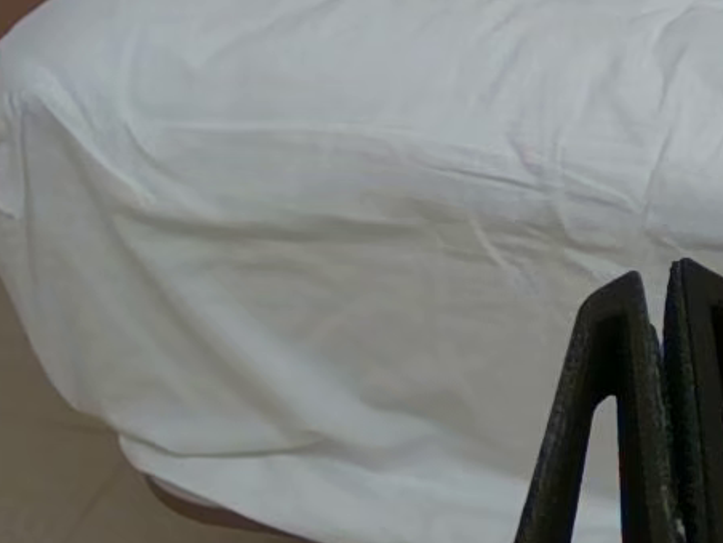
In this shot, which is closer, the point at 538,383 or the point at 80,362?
the point at 538,383

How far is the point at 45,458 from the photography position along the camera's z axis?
1189mm

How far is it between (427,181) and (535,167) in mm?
54

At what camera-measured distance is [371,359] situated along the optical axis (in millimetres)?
587

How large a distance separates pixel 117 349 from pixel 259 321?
0.103 m

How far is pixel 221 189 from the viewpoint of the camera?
1.853ft

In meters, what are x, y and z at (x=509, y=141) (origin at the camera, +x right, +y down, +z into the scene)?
(0.072, -0.063, 0.511)

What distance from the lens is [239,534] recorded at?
106.8 cm

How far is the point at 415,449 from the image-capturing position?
2.000ft

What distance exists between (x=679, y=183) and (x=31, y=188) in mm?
350

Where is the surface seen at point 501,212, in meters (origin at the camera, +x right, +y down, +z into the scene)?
(0.069, -0.029, 0.514)

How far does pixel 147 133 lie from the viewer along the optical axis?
0.576m

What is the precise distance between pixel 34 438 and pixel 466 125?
842 millimetres

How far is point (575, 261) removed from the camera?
510 millimetres

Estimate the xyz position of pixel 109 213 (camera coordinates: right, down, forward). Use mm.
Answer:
(-130, -29, 596)

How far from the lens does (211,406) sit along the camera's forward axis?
0.640m

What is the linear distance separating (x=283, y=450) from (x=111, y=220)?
0.163 m

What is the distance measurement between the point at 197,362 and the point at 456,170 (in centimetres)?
20.5

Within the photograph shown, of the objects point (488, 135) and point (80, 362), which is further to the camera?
point (80, 362)

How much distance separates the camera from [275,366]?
1.998ft
